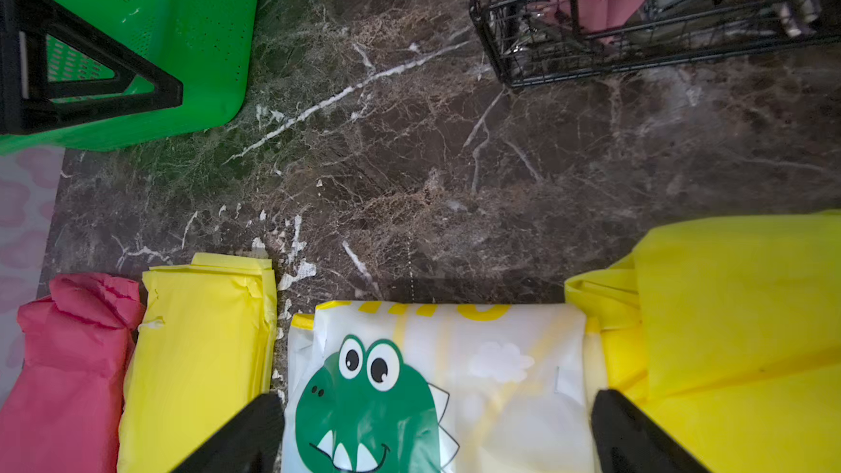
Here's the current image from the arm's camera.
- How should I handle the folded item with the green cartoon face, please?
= Please grip it gently by its sides and keep it level so it doesn't unfold or tear.
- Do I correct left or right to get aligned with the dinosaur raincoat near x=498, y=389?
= right
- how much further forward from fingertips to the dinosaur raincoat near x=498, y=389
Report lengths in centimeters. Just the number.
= 5.1
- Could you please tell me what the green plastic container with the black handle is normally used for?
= Holding and carrying items
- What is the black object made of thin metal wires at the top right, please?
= A wire basket
